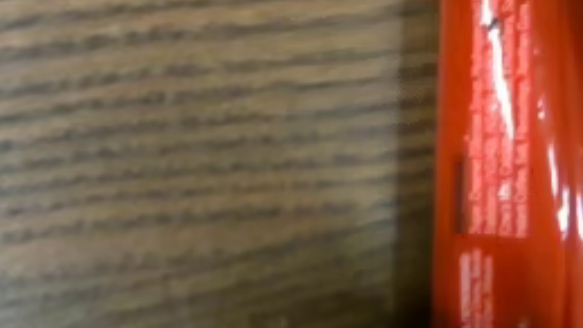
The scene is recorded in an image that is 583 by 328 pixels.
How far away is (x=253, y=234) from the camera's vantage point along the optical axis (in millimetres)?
101

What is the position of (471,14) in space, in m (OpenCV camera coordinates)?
(0.023, -0.019, 0.089)

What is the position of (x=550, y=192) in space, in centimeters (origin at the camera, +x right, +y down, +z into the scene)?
(3.3, 0.4, 9.1)

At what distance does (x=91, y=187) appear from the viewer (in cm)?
9.7

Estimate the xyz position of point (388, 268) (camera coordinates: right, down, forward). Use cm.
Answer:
(1.4, 1.5, 10.4)

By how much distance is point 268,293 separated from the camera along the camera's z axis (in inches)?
4.04

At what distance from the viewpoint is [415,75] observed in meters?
0.099

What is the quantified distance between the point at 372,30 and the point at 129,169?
1.41 inches

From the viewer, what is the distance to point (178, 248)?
0.327ft

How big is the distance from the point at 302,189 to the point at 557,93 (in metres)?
0.036

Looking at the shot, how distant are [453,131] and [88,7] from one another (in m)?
0.047

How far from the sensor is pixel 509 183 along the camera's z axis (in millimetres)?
91

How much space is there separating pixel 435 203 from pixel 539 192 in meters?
0.014

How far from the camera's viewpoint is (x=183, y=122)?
9.6cm

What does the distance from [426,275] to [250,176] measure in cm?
2.9

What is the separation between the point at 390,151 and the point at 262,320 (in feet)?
0.094

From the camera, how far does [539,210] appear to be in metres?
0.091

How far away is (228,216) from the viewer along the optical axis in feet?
0.327
